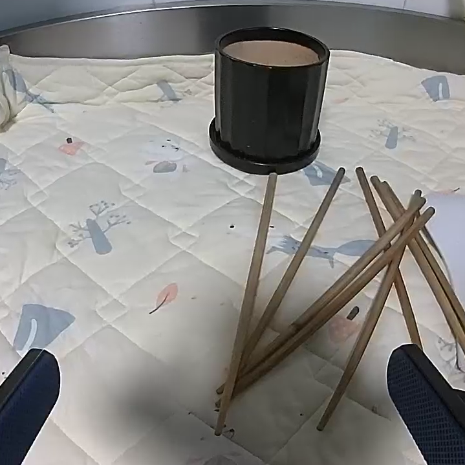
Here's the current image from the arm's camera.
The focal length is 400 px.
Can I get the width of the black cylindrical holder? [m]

0.096 metres.

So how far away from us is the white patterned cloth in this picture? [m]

0.322 metres.

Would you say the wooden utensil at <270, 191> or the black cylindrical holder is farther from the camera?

The wooden utensil.

